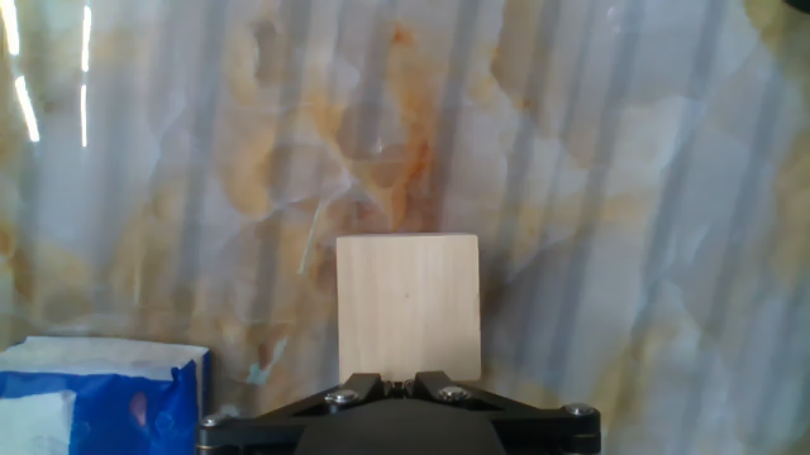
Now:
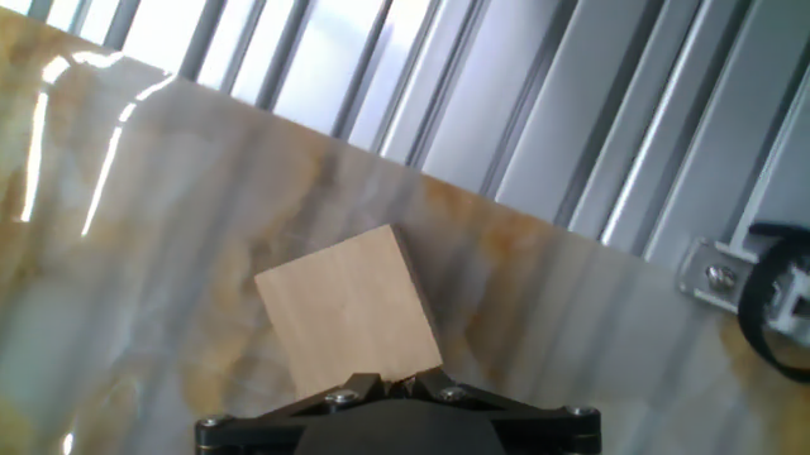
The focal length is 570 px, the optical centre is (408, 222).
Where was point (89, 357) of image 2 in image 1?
[126, 182]
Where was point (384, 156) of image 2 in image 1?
out of view
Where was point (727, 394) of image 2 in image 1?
[766, 69]
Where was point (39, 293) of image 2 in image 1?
[58, 130]
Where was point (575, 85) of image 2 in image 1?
out of view
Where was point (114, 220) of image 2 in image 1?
[110, 36]
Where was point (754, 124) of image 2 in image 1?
out of view
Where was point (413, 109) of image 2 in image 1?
out of view
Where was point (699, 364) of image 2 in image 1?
[733, 44]
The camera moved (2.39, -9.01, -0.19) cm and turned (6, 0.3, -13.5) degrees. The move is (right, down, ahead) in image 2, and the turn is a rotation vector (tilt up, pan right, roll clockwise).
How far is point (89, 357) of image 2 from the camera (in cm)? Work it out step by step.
Same point in image 1: (126, 182)
Lens distortion: small
With the camera's turn undone = (126, 182) rotated by (-6, -0.3, 13.5) degrees = (135, 176)
Parallax in y = 176 - 357 = -181 px
Pixels from centre = 176 - 222 = -46 px
Depth = (focal length · move down - pixels from centre · move ahead) / parallax = (570 · (-9.01) - (-46) · (-0.19)) / (-181) = (-5135.7 - 8.74) / (-181) = -5144.44 / (-181) = 28.4 cm
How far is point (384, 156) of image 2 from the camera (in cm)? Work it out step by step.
Same point in image 1: out of view, so can't triangulate
Depth ≈ 28.6 cm
